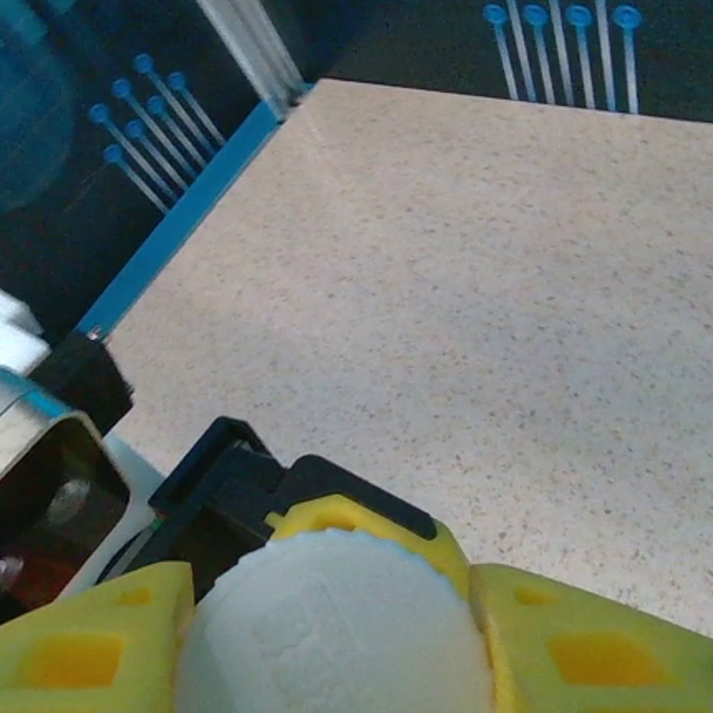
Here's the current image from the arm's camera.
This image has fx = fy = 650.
The distance separating the white cap @ (332, 642) from the fingertips is 1.7 centimeters.
